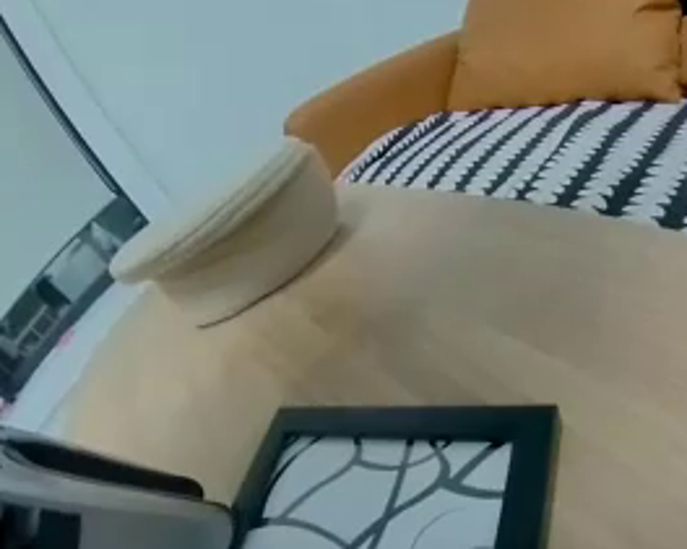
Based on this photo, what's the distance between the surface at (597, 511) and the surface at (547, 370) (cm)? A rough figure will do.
7 centimeters
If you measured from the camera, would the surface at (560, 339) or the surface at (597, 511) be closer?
The surface at (597, 511)
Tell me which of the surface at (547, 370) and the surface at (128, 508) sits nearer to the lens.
The surface at (128, 508)
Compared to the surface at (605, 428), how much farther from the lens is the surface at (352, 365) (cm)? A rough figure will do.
12 centimeters
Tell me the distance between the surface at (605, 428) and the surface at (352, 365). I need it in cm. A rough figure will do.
15 centimeters
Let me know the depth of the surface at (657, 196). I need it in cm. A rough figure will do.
32 centimeters
